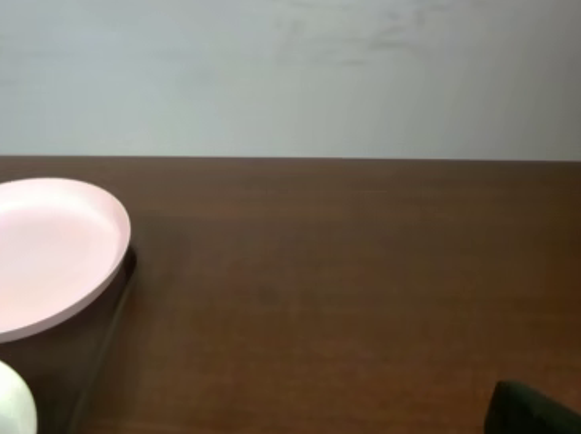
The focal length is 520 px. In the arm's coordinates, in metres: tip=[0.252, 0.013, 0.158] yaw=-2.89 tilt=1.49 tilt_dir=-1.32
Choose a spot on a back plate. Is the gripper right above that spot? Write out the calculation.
Back plate: pixel (5, 255)
Where the gripper would land: below the picture
Gap right in the picture ≈ -0.197 m
Gap up in the picture ≈ 0.289 m
Picture right, in the arm's axes = (cos(yaw), sin(yaw)) = (cos(-2.89), sin(-2.89)) = (-0.969, -0.249)
Picture up, in the arm's axes = (-sin(yaw), cos(yaw)) = (0.249, -0.969)
Move = gap right × picture right + gap up × picture up = -0.197 × (-0.969, -0.249) + 0.289 × (0.249, -0.969) = (0.263, -0.231) m
Goal = tip + move = (0.252, 0.013) + (0.263, -0.231) = (0.515, -0.218) m
Length of the move = √(0.263² + (-0.231)²) = 0.350 m
Lined up (within 0.02 m)? 0.350 ≥ 0.02, so no
